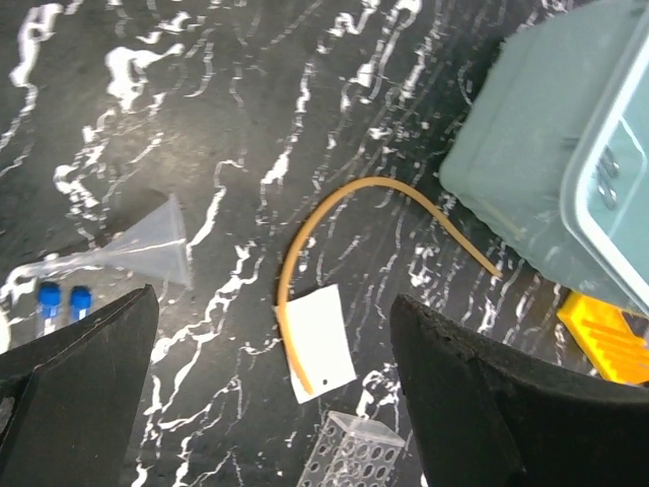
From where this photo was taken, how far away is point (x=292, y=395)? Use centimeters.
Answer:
The camera is 39.1 centimeters from point (x=292, y=395).
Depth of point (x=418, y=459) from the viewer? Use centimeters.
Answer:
Depth: 50.7 centimeters.
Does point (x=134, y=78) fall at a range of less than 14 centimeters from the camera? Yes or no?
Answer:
No
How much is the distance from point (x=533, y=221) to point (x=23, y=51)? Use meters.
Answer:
Around 0.379 meters.
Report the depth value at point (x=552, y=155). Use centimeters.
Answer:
32.6 centimeters from the camera.
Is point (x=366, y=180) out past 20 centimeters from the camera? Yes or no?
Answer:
Yes
